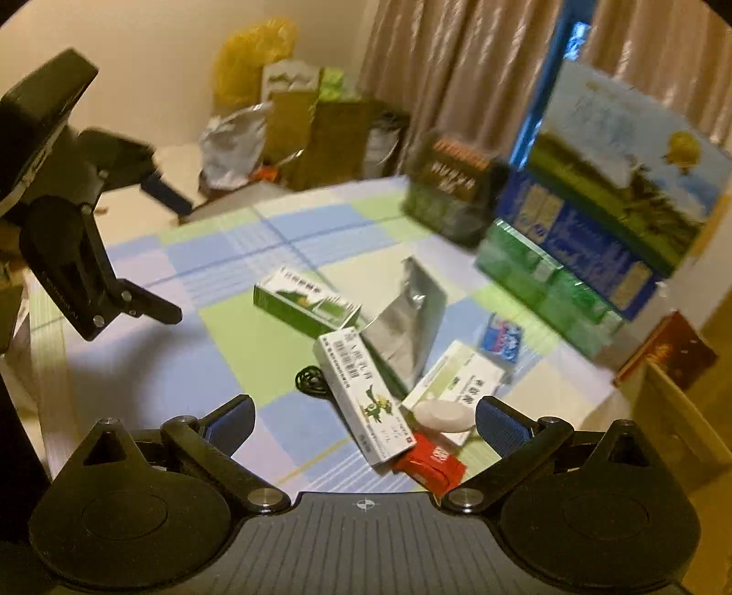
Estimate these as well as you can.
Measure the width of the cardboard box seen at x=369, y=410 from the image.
Something like 4.6 centimetres.
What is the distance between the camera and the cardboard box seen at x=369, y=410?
About 28.7 centimetres from the camera.
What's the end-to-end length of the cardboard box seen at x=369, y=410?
It's 12.4 centimetres long.
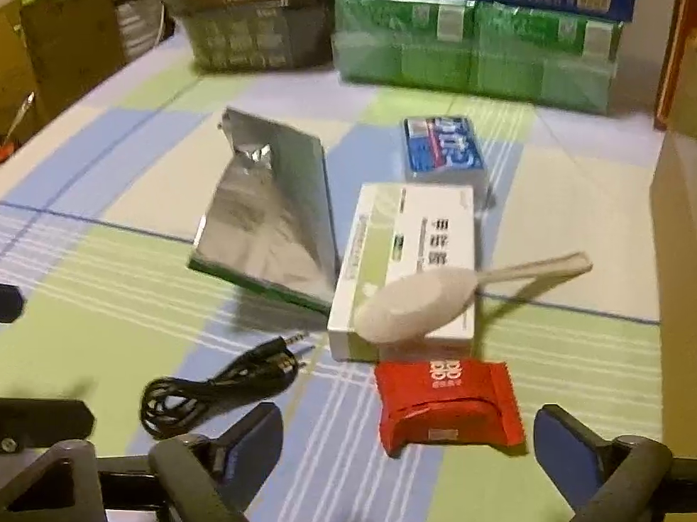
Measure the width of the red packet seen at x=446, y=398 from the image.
Something like 3.7 centimetres.
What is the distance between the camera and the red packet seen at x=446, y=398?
About 22.6 centimetres from the camera.
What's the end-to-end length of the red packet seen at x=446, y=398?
It's 6.0 centimetres long.
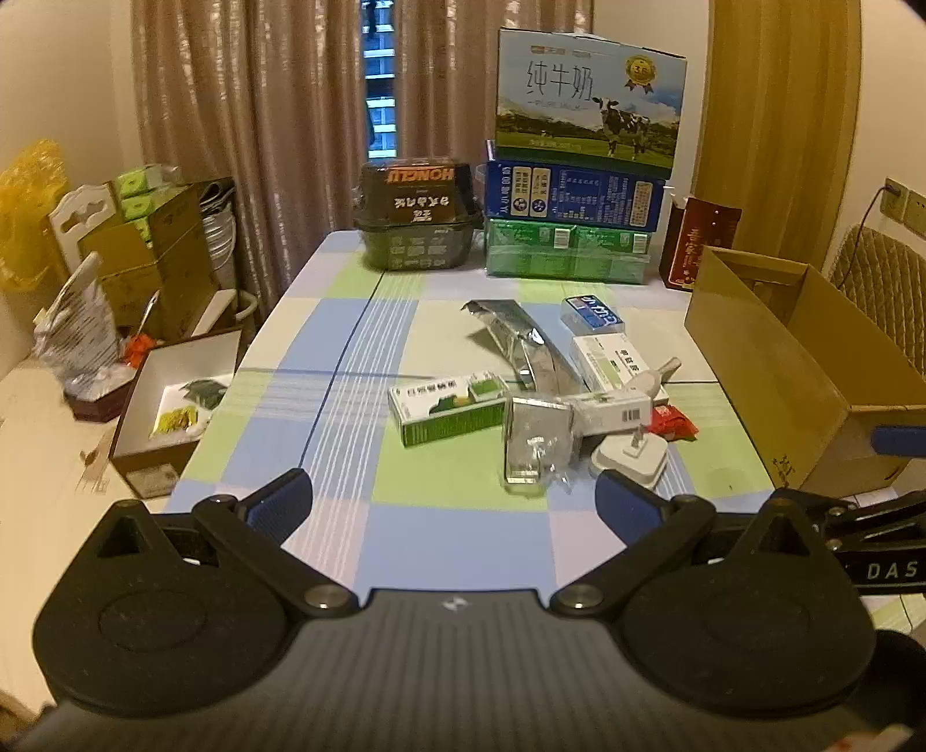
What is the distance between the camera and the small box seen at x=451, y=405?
About 40.0 centimetres from the camera.
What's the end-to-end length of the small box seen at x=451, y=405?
It's 11.1 centimetres long.
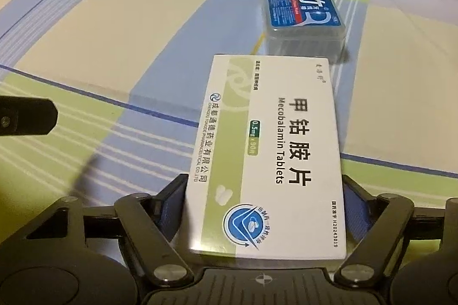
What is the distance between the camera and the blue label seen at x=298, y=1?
About 22.6 centimetres from the camera.
